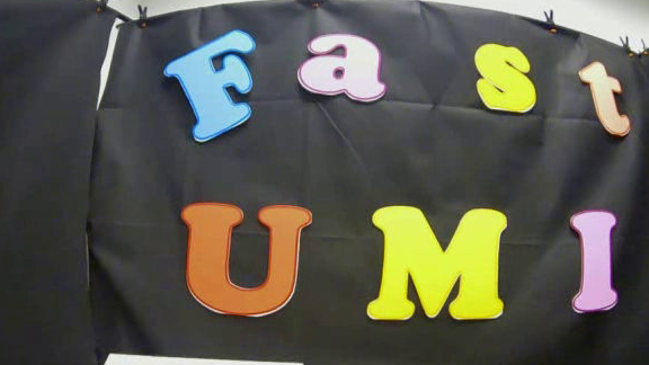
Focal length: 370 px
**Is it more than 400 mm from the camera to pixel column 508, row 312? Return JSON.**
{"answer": true}

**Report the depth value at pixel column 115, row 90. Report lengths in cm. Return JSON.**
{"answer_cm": 87.1}

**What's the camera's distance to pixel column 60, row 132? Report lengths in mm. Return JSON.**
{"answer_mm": 694}

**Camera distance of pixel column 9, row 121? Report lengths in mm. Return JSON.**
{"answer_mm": 555}

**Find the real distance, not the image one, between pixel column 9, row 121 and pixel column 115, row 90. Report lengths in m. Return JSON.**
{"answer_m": 0.356}

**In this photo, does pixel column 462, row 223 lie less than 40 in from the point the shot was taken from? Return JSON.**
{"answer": true}

